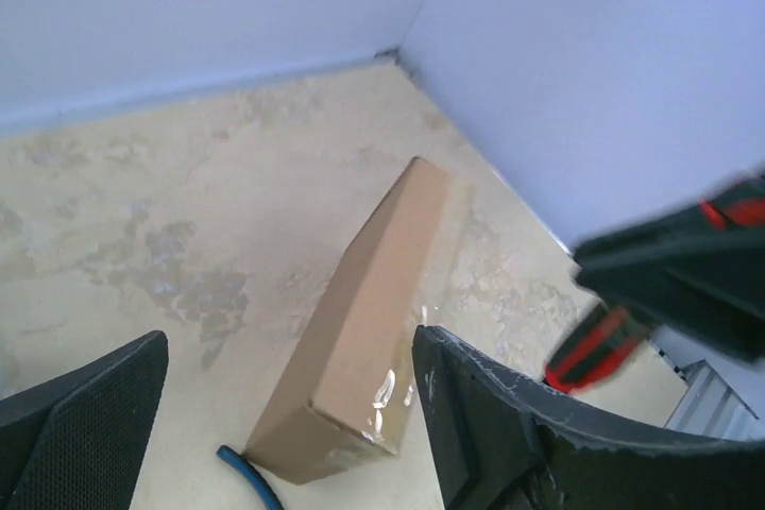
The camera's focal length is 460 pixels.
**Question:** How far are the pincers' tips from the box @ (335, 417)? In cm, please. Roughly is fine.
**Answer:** About 14 cm.

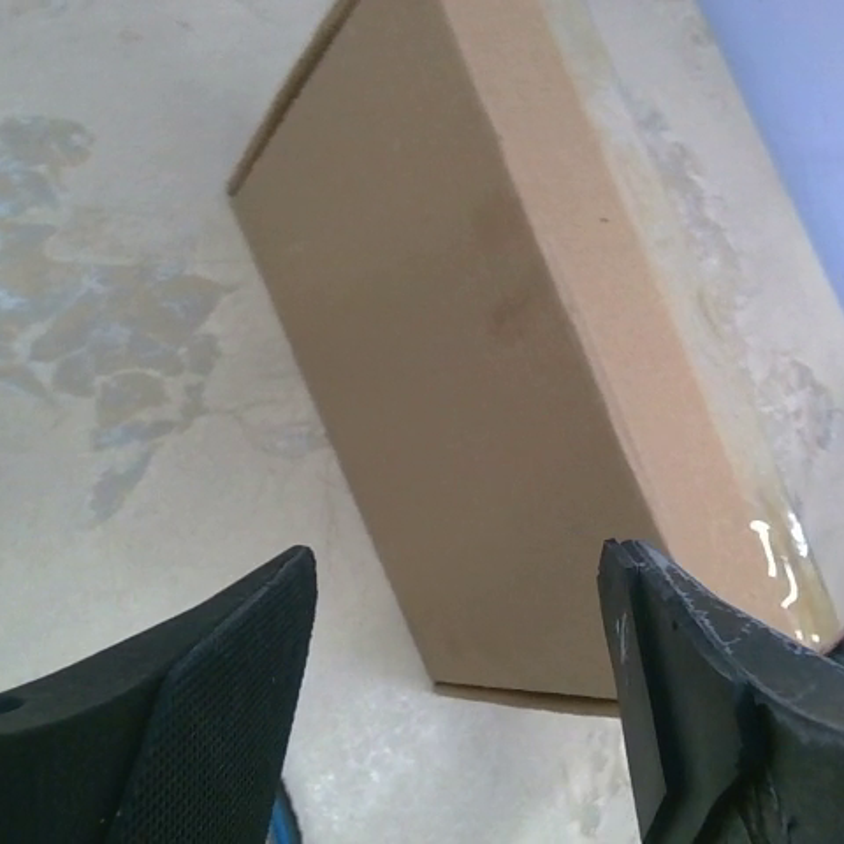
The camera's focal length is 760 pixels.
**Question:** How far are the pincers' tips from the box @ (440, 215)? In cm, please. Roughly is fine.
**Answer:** About 14 cm.

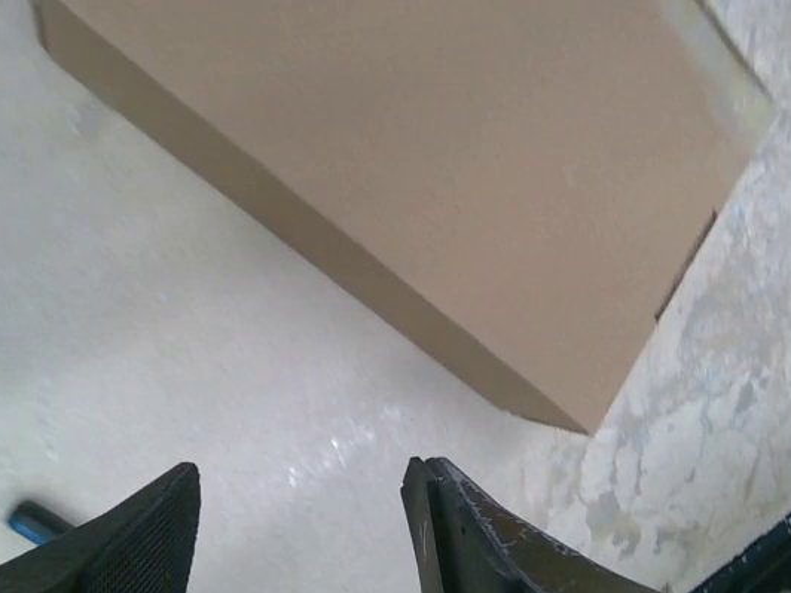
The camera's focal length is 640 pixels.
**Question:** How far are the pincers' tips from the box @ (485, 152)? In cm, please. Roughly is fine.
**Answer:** About 15 cm.

